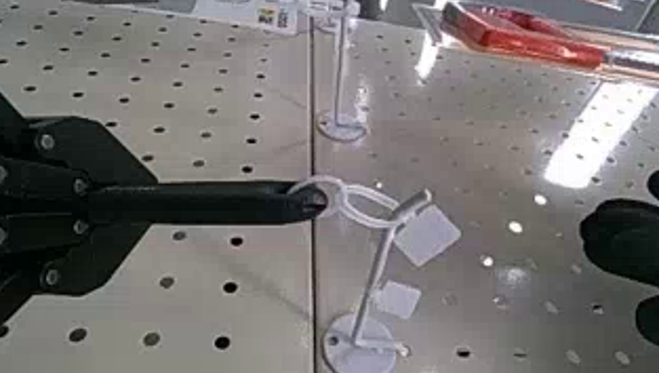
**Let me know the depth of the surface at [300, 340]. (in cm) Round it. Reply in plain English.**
It's 20 centimeters away.

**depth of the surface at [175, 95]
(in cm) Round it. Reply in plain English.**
33 centimeters or so.

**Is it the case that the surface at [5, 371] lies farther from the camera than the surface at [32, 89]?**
No

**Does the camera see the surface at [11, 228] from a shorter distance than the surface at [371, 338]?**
Yes

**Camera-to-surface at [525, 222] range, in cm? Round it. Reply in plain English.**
Looks like 29 centimeters.

